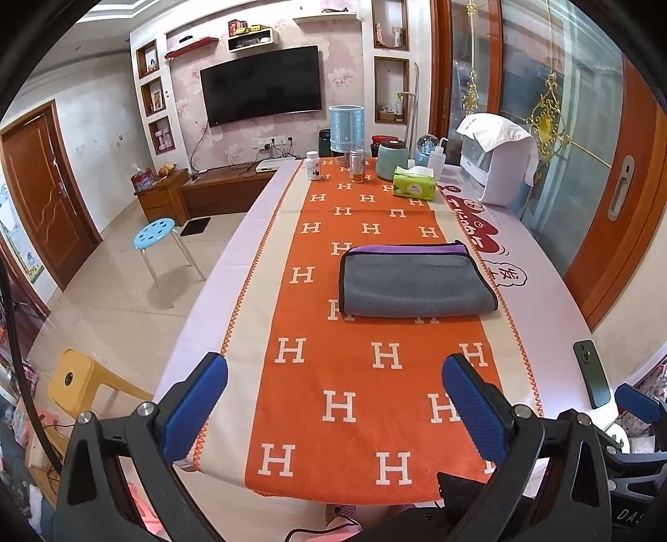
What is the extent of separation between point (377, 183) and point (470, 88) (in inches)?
35.48

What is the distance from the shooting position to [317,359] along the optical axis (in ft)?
1.251

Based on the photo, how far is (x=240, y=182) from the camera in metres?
2.066

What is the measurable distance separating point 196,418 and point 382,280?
0.432 meters

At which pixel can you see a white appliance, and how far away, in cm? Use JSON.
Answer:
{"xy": [498, 163], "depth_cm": 60.7}

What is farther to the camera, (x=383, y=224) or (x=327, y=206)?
(x=327, y=206)

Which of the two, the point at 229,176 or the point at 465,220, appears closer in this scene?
the point at 465,220

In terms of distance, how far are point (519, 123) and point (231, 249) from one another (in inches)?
40.88

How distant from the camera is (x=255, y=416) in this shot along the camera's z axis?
315 millimetres

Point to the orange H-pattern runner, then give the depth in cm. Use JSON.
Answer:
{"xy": [367, 375], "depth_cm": 35.8}

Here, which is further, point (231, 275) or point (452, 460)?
point (231, 275)

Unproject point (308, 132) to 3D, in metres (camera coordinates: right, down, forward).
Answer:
(-0.219, -1.391, 2.081)

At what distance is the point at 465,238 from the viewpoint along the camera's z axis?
59.2 centimetres

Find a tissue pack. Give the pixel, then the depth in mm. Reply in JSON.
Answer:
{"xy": [414, 187], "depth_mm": 721}

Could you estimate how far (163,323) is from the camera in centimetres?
138.8

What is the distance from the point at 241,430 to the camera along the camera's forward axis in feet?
0.978

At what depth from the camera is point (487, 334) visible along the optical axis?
0.389 metres

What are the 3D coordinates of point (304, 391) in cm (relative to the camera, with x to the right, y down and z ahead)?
(-4.0, 15.6, 34.4)

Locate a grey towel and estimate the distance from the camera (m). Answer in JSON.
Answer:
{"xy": [414, 286], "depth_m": 0.466}

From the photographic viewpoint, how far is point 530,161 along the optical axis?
56.8 cm

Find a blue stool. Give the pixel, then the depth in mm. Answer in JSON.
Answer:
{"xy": [156, 233], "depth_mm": 1268}

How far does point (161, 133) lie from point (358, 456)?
3.055 meters
